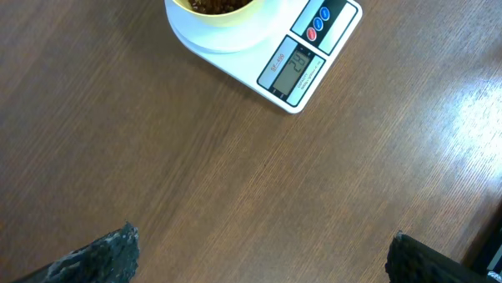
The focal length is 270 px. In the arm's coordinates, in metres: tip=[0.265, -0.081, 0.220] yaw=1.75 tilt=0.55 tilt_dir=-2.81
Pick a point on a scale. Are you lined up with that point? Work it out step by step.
Scale: at (277, 51)
Going straight down, the gripper lands at: (284, 195)
Gap right in the picture ≈ -0.007 m
Gap up in the picture ≈ 0.167 m
Picture right, in the arm's axes = (cos(yaw), sin(yaw)) = (cos(1.75), sin(1.75)) = (-0.178, 0.984)
Picture up, in the arm's axes = (-sin(yaw), cos(yaw)) = (-0.984, -0.178)
Move = gap right * picture right + gap up * picture up = -0.007 * (-0.178, 0.984) + 0.167 * (-0.984, -0.178) = (-0.163, -0.037) m
New position = tip + move = (0.265, -0.081) + (-0.163, -0.037) = (0.102, -0.118) m
Distance to move = sqrt((-0.163)^2 + (-0.037)^2) = 0.167 m
Lined up (within 0.02 m)? 0.167 >= 0.02, so no
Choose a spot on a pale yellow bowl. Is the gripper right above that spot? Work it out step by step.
Pale yellow bowl: at (230, 19)
Going straight down, the gripper lands at: (284, 195)
Gap right in the picture ≈ -0.053 m
Gap up in the picture ≈ 0.183 m
Picture right, in the arm's axes = (cos(yaw), sin(yaw)) = (cos(1.75), sin(1.75)) = (-0.178, 0.984)
Picture up, in the arm's axes = (-sin(yaw), cos(yaw)) = (-0.984, -0.178)
Move = gap right * picture right + gap up * picture up = -0.053 * (-0.178, 0.984) + 0.183 * (-0.984, -0.178) = (-0.171, -0.085) m
New position = tip + move = (0.265, -0.081) + (-0.171, -0.085) = (0.094, -0.166) m
Distance to move = sqrt((-0.171)^2 + (-0.085)^2) = 0.191 m
Lined up (within 0.02 m)? 0.191 >= 0.02, so no
